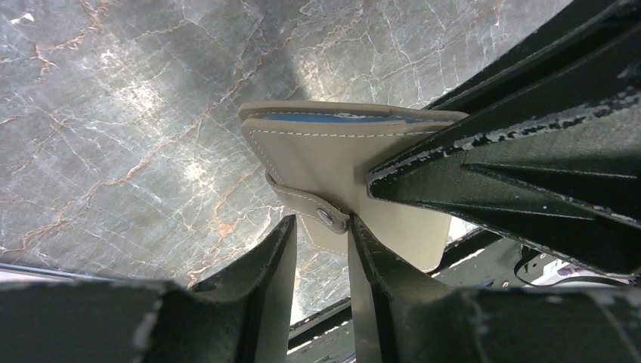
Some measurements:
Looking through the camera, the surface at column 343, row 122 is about 103 mm away.
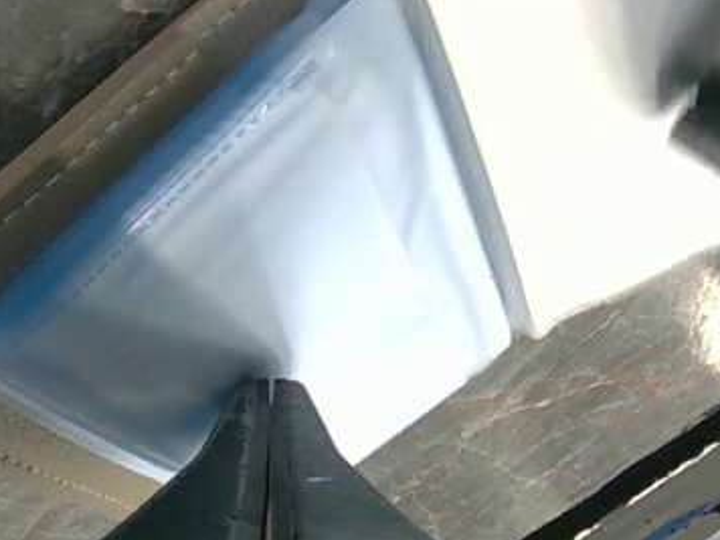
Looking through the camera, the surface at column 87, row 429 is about 131 mm away.
